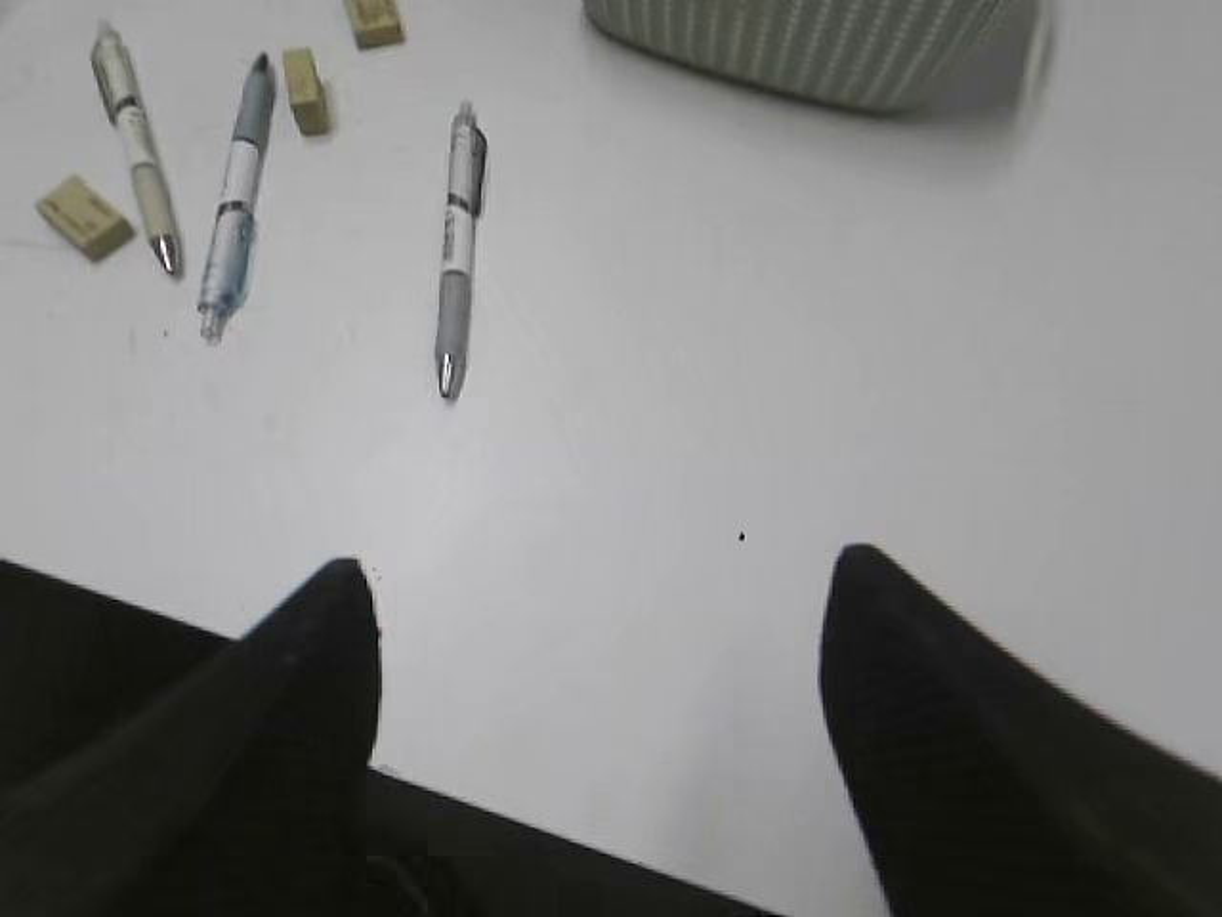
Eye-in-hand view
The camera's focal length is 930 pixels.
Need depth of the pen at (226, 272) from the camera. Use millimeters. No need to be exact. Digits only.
375

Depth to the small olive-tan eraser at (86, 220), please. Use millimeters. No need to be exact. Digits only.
379

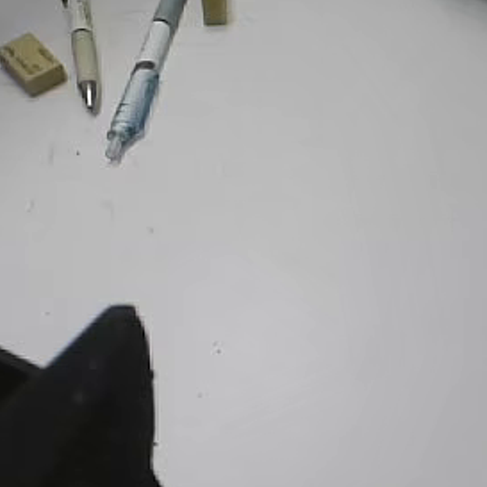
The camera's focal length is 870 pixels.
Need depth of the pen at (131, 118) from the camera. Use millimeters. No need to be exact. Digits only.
438

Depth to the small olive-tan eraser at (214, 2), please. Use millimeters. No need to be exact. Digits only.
479

